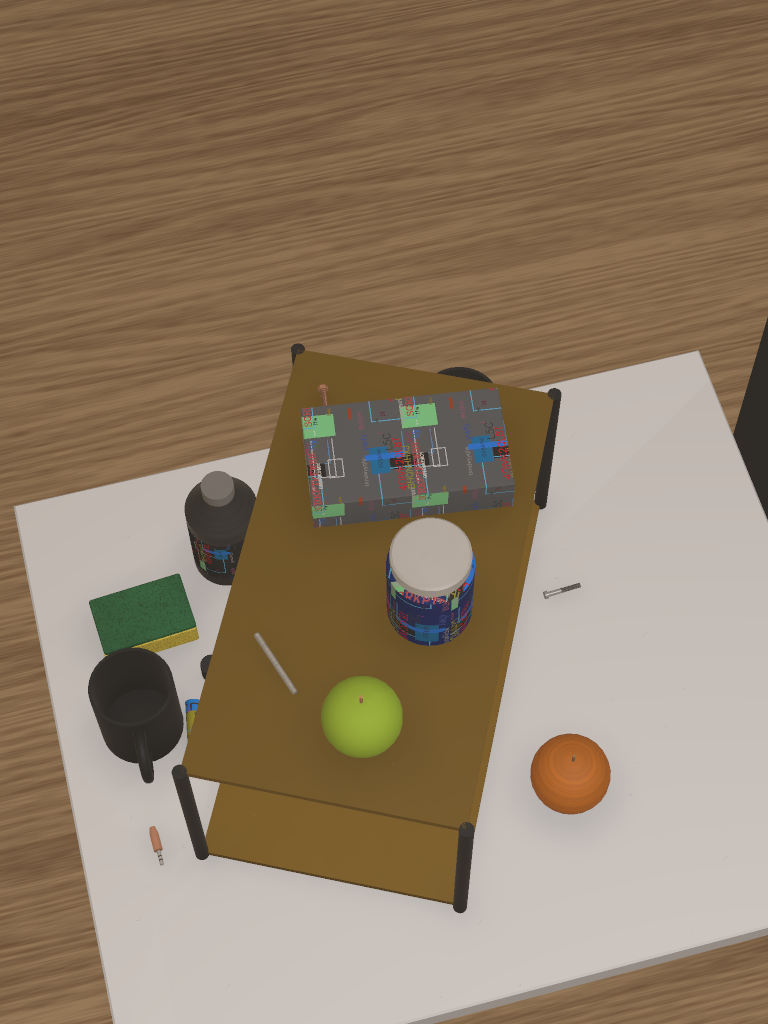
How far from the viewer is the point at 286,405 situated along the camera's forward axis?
1705mm

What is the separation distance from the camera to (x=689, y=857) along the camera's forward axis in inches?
67.45

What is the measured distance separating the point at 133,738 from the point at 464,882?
323mm

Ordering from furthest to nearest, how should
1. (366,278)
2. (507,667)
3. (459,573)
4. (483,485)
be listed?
(366,278) → (507,667) → (483,485) → (459,573)

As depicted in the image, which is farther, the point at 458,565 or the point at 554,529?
the point at 554,529

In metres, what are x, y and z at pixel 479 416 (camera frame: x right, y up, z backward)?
(0.082, 0.082, -1.652)

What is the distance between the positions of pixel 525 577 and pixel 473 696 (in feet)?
0.97

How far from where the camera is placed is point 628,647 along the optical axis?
5.945 ft

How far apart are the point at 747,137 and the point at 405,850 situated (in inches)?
68.90

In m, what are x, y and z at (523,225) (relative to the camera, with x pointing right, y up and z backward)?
(0.219, 0.450, -3.018)

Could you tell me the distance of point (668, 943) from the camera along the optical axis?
5.499ft

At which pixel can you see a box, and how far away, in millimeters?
(407, 457), 1633 millimeters

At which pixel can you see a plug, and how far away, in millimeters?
[156,843], 1715 millimeters

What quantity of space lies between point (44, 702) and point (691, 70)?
1.48m

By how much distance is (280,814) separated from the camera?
1.73 metres

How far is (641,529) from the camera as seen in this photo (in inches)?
73.70

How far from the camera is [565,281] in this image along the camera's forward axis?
296.6 centimetres

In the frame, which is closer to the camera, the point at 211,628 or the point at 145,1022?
the point at 145,1022

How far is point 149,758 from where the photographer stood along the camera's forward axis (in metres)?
1.74
